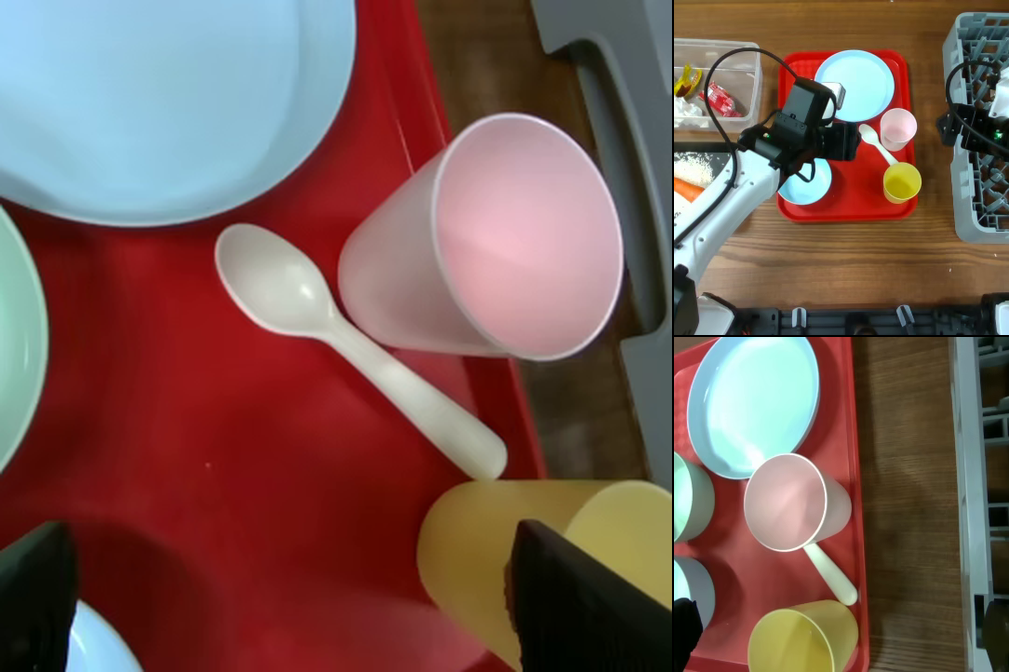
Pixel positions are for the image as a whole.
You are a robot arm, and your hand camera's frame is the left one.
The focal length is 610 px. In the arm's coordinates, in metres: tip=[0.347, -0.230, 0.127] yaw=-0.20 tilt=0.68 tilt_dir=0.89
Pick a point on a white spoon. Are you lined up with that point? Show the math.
White spoon: pixel (357, 346)
Where the gripper would land if it went straight down: (165, 475)
Error right in the picture ~ 0.071 m
Error up in the picture ~ 0.050 m
Picture right, in the arm's axes = (cos(yaw), sin(yaw)) = (cos(-0.20), sin(-0.20)) = (0.980, -0.199)
Picture up, in the arm's axes = (-sin(yaw), cos(yaw)) = (0.199, 0.980)
Move = error right * picture right + error up * picture up = 0.071 * (0.980, -0.199) + 0.050 * (0.199, 0.980) = (0.080, 0.035) m
Goal = tip + move = (0.347, -0.230) + (0.080, 0.035) = (0.427, -0.195) m
Length of the move = sqrt(0.080**2 + 0.035**2) = 0.087 m
Lined up (within 0.02 m)? 0.087 >= 0.02, so no
